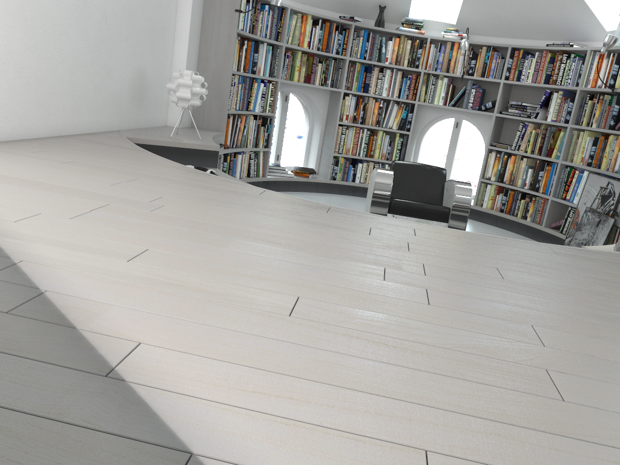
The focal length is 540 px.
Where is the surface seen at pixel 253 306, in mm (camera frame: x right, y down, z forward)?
(-135, 214, 1275)

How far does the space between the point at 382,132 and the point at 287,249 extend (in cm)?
515

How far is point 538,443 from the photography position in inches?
35.6

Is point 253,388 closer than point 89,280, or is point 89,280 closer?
point 253,388

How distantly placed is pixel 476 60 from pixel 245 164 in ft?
9.84

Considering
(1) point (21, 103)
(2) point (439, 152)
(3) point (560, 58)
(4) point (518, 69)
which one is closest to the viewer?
(1) point (21, 103)

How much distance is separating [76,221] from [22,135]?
1.68 metres

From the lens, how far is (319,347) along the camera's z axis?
1124 millimetres

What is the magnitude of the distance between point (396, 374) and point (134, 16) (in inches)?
149

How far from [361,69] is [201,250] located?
5332mm

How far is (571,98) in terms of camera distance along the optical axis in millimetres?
5603

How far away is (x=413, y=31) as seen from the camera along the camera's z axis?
252 inches

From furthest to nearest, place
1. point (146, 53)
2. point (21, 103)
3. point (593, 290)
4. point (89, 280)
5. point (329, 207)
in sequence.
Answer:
point (146, 53), point (21, 103), point (329, 207), point (593, 290), point (89, 280)

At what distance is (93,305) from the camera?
1.15 meters

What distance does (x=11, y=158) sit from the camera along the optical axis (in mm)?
2501

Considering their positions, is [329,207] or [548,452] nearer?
[548,452]

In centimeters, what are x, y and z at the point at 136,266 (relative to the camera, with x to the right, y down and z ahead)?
(-46, 13, 141)

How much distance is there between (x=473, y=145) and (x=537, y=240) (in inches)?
1010

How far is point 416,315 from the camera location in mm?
1376

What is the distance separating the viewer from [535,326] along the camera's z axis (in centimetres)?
144

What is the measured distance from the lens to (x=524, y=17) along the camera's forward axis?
19.6ft

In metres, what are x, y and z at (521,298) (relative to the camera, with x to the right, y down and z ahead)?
(0.65, 0.25, 1.65)
